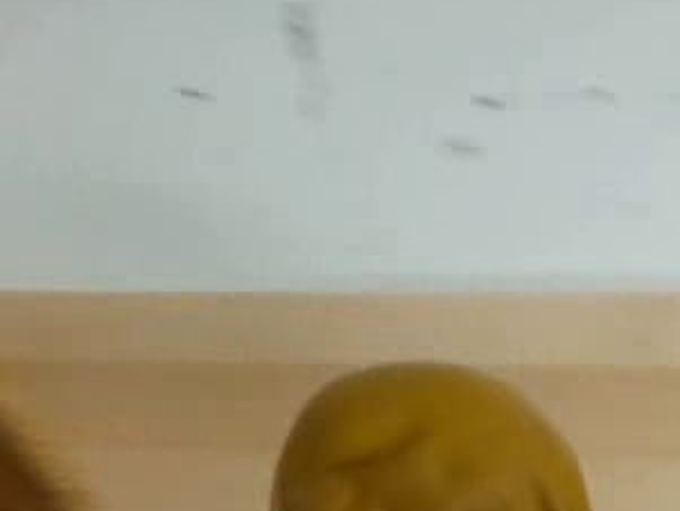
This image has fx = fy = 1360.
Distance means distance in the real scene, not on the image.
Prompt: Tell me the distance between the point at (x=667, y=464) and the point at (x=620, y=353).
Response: 3.0 cm

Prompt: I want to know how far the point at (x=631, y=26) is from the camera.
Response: 40.1 cm

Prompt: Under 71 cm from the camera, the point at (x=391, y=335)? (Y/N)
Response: Y

